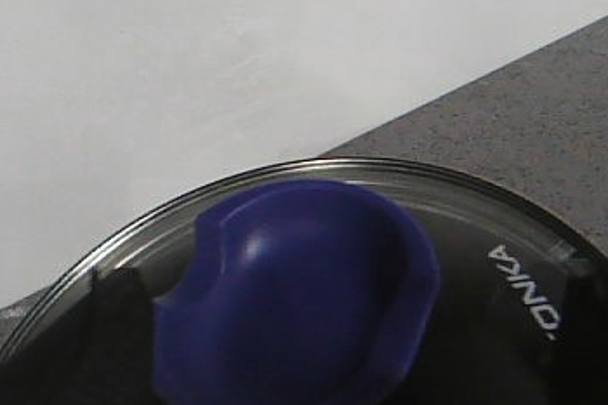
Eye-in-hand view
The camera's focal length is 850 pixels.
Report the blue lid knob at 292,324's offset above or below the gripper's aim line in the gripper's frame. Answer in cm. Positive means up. -3.1
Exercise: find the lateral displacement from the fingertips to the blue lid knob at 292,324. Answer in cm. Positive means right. -1.2
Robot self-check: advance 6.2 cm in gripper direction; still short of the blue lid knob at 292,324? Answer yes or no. no
